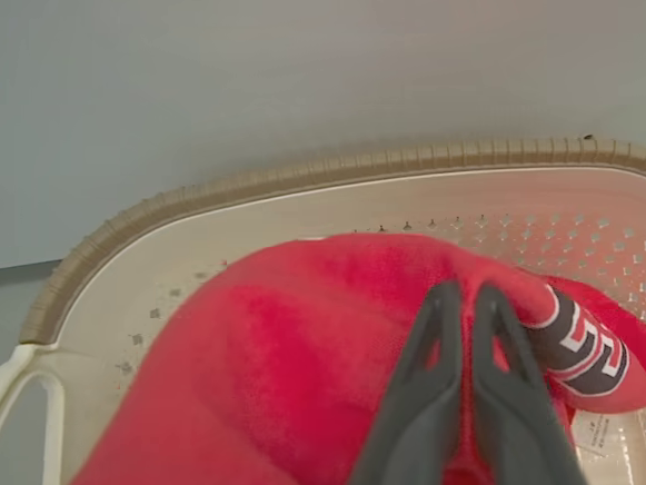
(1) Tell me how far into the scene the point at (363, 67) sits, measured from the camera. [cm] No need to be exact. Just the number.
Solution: 22
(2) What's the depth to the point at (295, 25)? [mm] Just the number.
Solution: 202
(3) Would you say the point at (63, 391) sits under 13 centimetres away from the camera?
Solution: Nope.
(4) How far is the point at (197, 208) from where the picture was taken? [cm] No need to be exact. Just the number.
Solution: 25
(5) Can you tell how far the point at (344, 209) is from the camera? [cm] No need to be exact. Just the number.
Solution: 25
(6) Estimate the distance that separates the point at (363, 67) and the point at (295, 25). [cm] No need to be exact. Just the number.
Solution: 3
